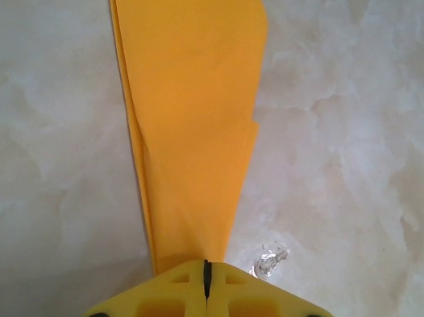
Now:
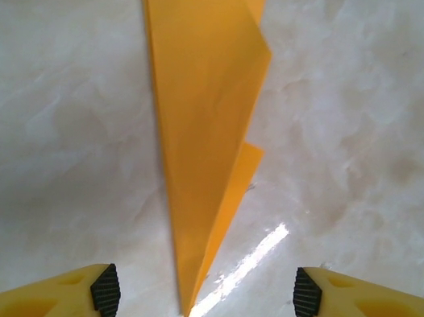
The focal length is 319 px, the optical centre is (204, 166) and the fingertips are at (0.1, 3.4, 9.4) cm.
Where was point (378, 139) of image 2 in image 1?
out of view
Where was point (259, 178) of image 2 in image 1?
[293, 242]
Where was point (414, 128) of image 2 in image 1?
out of view
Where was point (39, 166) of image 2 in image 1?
out of view
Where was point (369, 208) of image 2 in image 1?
out of view
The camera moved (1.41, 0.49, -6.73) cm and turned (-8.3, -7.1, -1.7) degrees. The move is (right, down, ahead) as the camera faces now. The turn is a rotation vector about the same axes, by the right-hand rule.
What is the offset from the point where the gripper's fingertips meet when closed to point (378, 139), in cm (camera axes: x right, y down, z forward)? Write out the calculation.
Match in image 1: out of view, so can't triangulate
Depth by eye ~ 20.3 cm
Right of the camera = (x - centre x) * depth / focal length = (378 - 204) * 20.3 / 319 = 11.1 cm
Down from the camera = (y - centre y) * depth / focal length = (139 - 166) * 20.3 / 319 = -1.7 cm
From the fingertips = (right, down, depth) - fingertips = (11.1, -1.7, 20.3) - (0.1, 3.4, 9.4) = (11.0, -5.1, 10.9) cm
Between the fingers? no
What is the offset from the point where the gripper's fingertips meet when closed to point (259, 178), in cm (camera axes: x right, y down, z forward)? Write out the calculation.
Match in image 1: (293, 242)
Lens distortion: small
Without the rotation = (293, 242) rotated by (8.3, 7.1, 1.7) degrees = (333, 200)
Disparity in x = 333 - 259 = 74 px
Pixels from centre = 333 - 204 = 129 px
Depth = (focal length * move right - pixels from centre * move ahead) / disparity = (319 * 1.41 - 129 * (-6.73)) / 74 = (449.79 - (-868.17)) / 74 = 1317.96 / 74 = 17.8 cm
Right of the camera = (x - centre x) * depth / focal length = (259 - 204) * 17.8 / 319 = 3.1 cm
Down from the camera = (y - centre y) * depth / focal length = (178 - 166) * 17.8 / 319 = 0.7 cm
From the fingertips = (right, down, depth) - fingertips = (3.1, 0.7, 17.8) - (0.1, 3.4, 9.4) = (3.0, -2.7, 8.4) cm
Between the fingers? no
